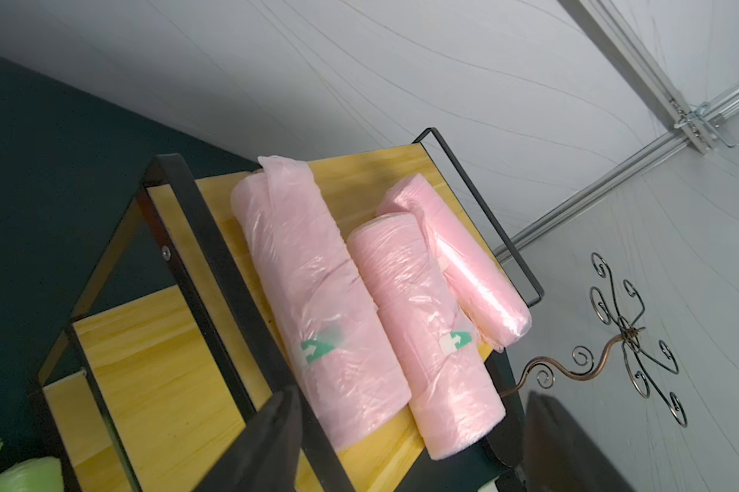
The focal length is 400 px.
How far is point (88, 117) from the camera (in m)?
0.573
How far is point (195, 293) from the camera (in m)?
0.202
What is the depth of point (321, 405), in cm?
18.6
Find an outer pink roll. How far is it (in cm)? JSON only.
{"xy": [343, 360], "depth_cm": 19.2}
